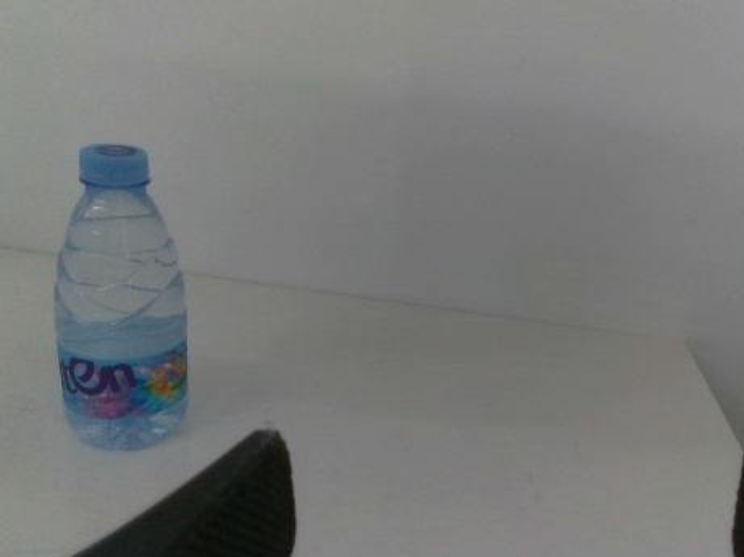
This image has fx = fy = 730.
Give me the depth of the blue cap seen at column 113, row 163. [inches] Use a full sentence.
The camera sees the blue cap seen at column 113, row 163 at a depth of 14.4 in.
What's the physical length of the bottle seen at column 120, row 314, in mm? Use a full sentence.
At its longest, the bottle seen at column 120, row 314 measures roughly 165 mm.
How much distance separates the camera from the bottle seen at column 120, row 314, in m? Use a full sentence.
Measured from the camera, the bottle seen at column 120, row 314 is 0.381 m away.
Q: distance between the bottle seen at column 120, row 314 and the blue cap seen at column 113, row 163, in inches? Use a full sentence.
The 3D distance between the bottle seen at column 120, row 314 and the blue cap seen at column 113, row 163 comes to 3.0 in.
